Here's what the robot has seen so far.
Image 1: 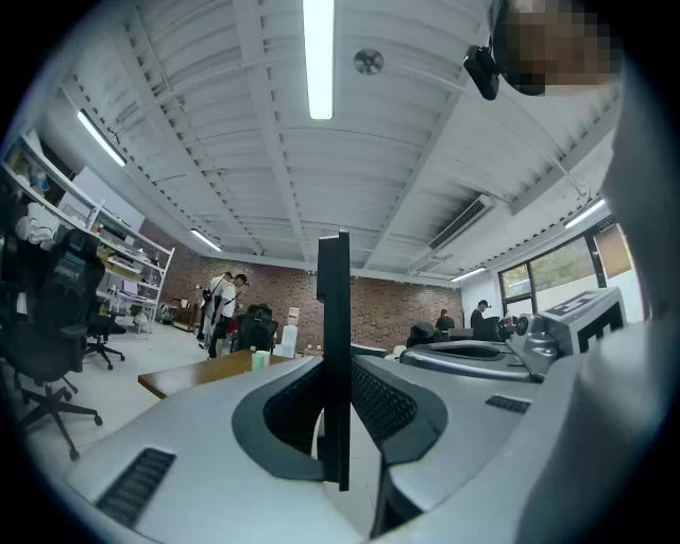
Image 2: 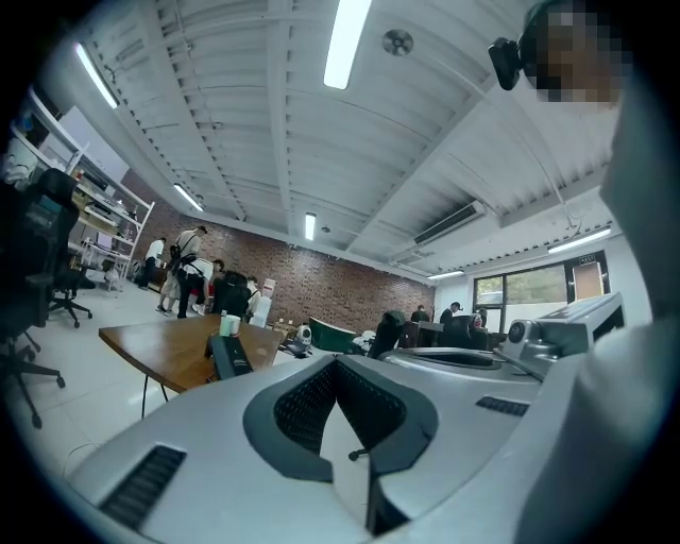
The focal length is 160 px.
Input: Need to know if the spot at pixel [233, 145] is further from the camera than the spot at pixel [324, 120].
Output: Yes.
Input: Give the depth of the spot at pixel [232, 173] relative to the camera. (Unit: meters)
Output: Roughly 2.38 metres.
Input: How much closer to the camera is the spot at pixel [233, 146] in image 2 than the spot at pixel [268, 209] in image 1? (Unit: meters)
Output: 0.87 metres.
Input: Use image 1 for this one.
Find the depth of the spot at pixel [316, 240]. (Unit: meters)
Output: Roughly 3.51 metres.
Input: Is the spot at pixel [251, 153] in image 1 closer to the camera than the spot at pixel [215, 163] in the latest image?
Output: Yes.
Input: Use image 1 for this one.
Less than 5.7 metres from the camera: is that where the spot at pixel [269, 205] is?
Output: Yes.
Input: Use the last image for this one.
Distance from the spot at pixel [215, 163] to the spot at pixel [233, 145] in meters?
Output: Roughly 0.72 metres.
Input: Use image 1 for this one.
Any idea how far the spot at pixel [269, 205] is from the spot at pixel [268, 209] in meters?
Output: Roughly 0.12 metres.
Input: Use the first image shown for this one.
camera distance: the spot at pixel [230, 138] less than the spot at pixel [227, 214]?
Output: Yes.
